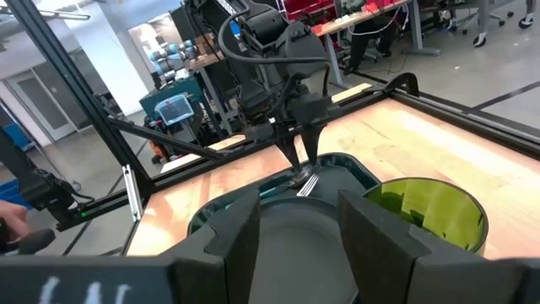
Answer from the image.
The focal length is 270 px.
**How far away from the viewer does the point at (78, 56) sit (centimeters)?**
I'd estimate 354.5 centimeters.

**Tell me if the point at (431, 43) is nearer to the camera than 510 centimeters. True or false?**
true

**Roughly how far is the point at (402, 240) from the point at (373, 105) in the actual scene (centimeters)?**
About 67.6 centimeters, straight-line.

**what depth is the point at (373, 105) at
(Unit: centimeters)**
Its depth is about 68.5 centimeters.

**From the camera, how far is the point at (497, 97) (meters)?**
Roughly 1.683 meters.

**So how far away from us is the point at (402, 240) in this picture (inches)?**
About 2.5 inches from the camera.

